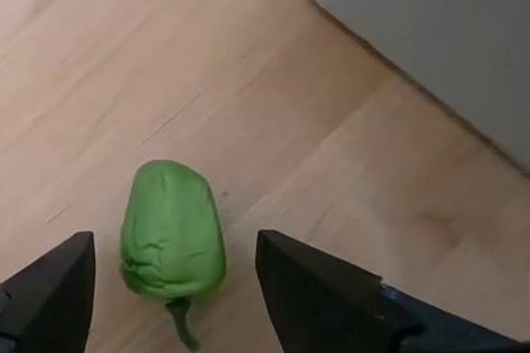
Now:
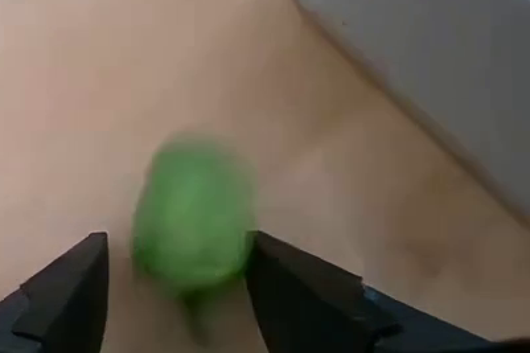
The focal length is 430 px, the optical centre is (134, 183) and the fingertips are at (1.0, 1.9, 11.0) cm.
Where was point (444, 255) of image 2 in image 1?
[465, 223]
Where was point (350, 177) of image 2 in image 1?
[368, 156]
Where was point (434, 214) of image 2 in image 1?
[451, 184]
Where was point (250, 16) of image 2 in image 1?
[263, 14]
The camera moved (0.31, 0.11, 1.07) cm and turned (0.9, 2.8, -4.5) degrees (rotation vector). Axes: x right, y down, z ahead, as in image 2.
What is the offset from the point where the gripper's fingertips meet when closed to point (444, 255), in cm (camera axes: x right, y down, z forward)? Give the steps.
Match in image 1: (465, 223)
Lens distortion: small
Corrected for the turn = (465, 223) rotated by (-0.9, -2.8, 4.5) degrees = (429, 253)
Shift in x = 429 - 444 = -15 px
Pixels from centre = 429 - 134 = 295 px
Depth = (focal length * move right - pixels from centre * move ahead) / shift = (430 * 0.31 - 295 * 1.07) / (-15) = (133.3 - 315.65) / (-15) = -182.35 / (-15) = 12.2 cm
Right of the camera = (x - centre x) * depth / focal length = (444 - 134) * 12.2 / 430 = 8.8 cm
Down from the camera = (y - centre y) * depth / focal length = (255 - 183) * 12.2 / 430 = 2.0 cm
From the fingertips = (right, down, depth) - fingertips = (8.8, 2.0, 12.2) - (1.0, 1.9, 11.0) = (7.8, 0.1, 1.2) cm
Between the fingers? no
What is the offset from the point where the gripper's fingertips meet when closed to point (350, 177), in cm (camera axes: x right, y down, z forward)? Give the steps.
Match in image 1: (368, 156)
Lens distortion: small
Corrected for the turn = (368, 156) rotated by (-0.9, -2.8, 4.5) degrees = (342, 181)
Shift in x = 342 - 350 = -8 px, too small to triangulate
Estimated depth ~ 11.7 cm
Right of the camera = (x - centre x) * depth / focal length = (350 - 134) * 11.7 / 430 = 5.9 cm
Down from the camera = (y - centre y) * depth / focal length = (177 - 183) * 11.7 / 430 = -0.2 cm
From the fingertips = (right, down, depth) - fingertips = (5.9, -0.2, 11.7) - (1.0, 1.9, 11.0) = (4.9, -2.1, 0.7) cm
Between the fingers? maybe
